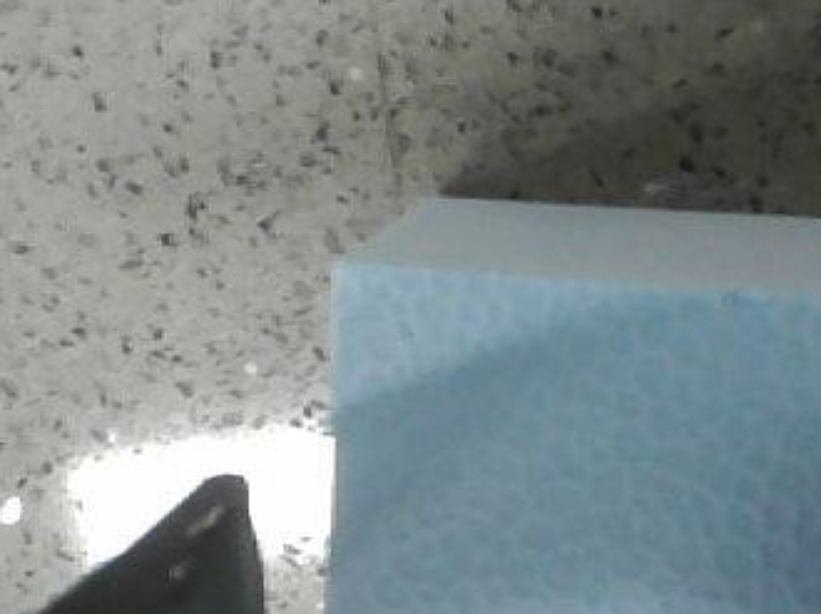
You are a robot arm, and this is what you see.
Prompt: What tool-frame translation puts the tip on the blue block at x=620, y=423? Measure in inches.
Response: I'd say 0.0 in to the right, 0.2 in up and 0.6 in forward.

